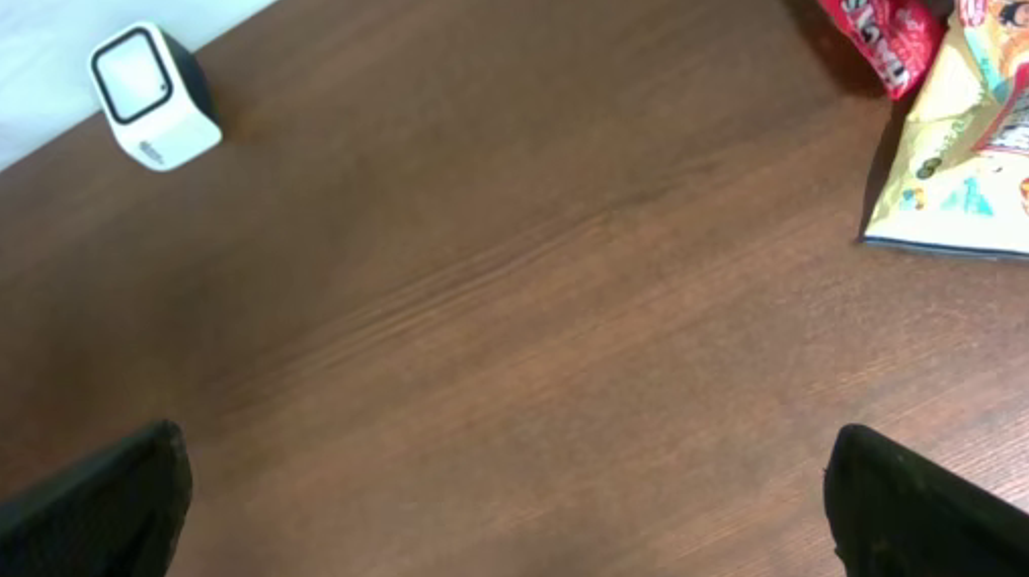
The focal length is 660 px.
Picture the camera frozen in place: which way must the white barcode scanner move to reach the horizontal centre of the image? right
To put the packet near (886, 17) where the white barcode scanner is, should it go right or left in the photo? left
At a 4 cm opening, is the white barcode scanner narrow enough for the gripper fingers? no
